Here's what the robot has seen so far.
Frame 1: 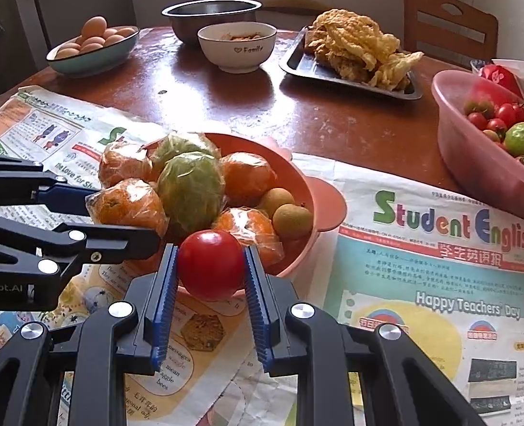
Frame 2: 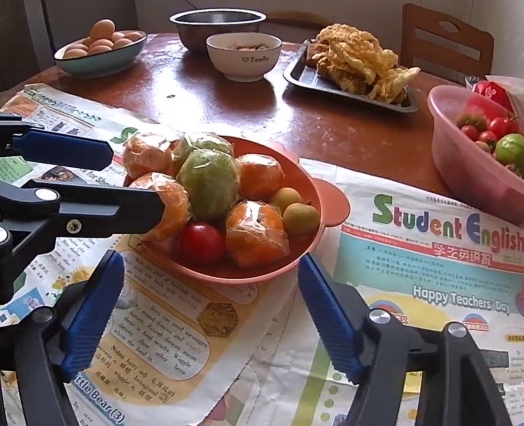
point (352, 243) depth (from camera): 22.1 cm
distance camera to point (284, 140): 31.1 cm
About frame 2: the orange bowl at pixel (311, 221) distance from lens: 19.0 cm
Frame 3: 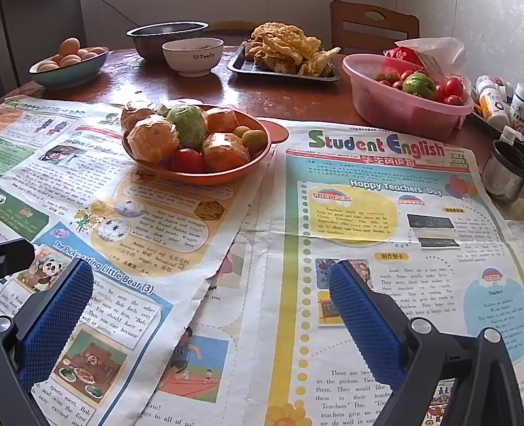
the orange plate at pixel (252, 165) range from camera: 25.2 cm
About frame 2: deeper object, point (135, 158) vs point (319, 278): point (135, 158)
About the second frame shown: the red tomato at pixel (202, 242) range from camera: 17.7 cm
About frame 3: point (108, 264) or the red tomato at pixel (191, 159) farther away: the red tomato at pixel (191, 159)
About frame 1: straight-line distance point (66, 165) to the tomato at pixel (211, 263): 22.7 cm
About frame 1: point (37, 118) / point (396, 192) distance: 44.9 cm
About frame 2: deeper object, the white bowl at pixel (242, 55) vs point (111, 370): the white bowl at pixel (242, 55)
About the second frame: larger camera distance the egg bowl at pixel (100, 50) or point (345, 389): the egg bowl at pixel (100, 50)
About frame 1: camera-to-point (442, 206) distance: 21.7 cm
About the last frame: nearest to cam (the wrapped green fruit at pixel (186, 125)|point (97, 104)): the wrapped green fruit at pixel (186, 125)
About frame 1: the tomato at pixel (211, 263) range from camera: 11.0 cm
